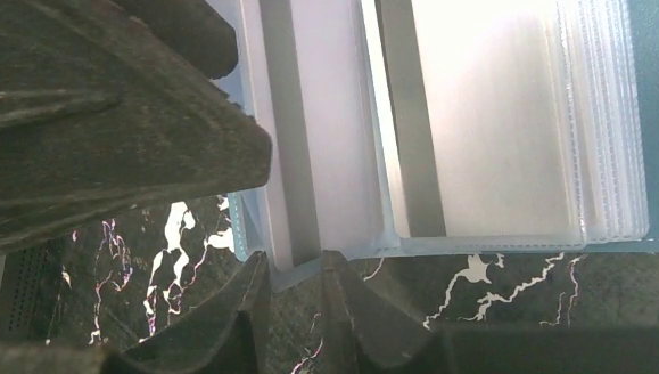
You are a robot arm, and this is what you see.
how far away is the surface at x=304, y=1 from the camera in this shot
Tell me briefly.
Around 148 mm.
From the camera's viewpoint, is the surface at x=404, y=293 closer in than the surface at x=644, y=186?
no
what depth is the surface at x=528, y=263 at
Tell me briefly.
162 mm, roughly.
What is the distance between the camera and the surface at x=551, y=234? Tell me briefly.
That's 133 mm.
